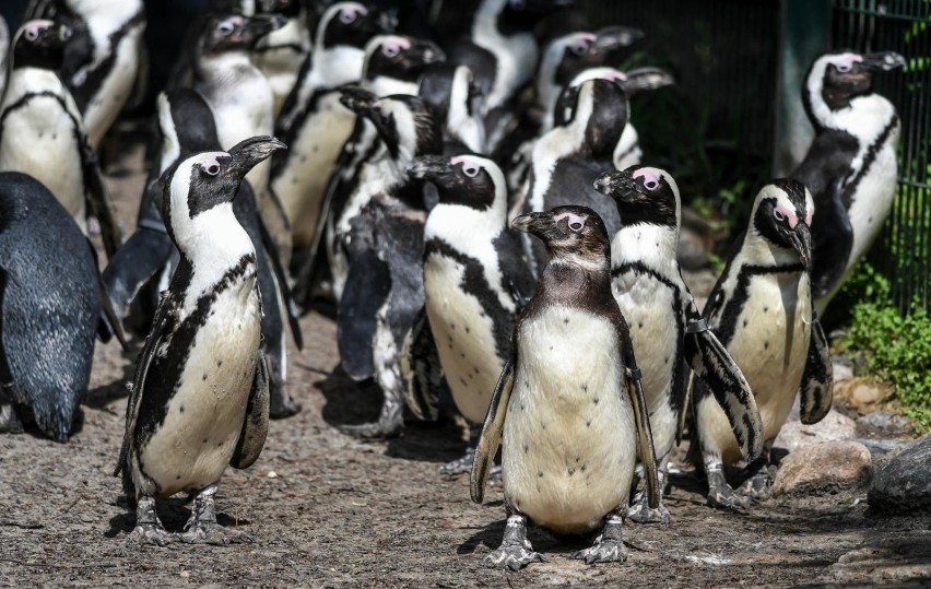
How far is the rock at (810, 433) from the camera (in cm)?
1254.7
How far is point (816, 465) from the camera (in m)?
10.977
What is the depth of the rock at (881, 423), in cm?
1245.3
